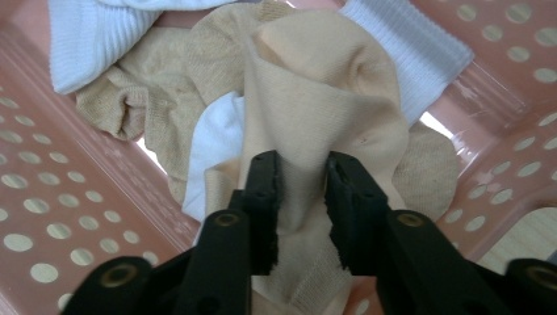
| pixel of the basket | x=59, y=217 |
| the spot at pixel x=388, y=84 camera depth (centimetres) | 11.4 |
